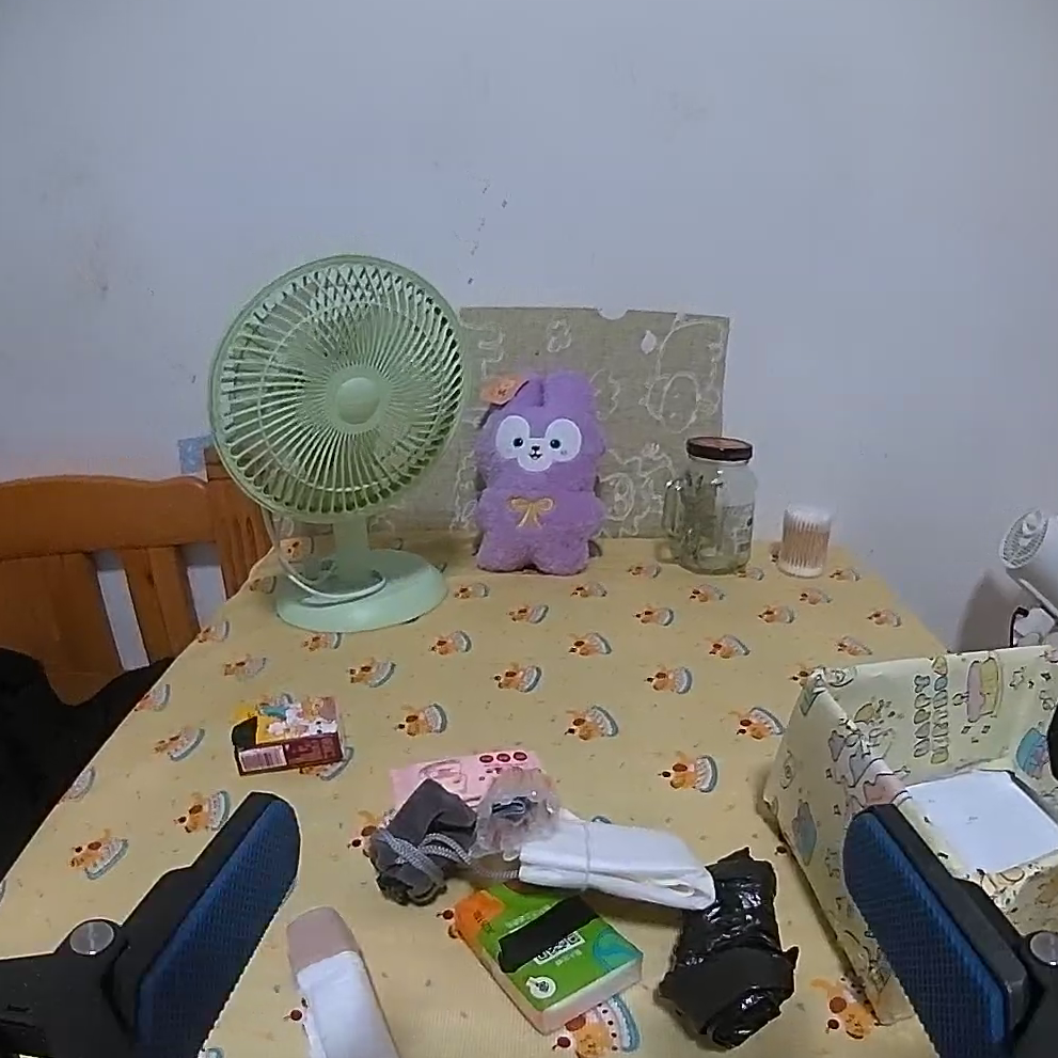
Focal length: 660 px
From the image, the width of the purple plush rabbit is estimated at 129mm.
The distance of the green tissue pack at x=562, y=953 from the yellow cake-print tablecloth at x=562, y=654 is about 315mm.
The 3D distance between the black crumpled bag at x=727, y=953 and the mint-green fan at x=337, y=430 comes to 432mm.
The purple plush rabbit lies at roughly 683mm from the camera.
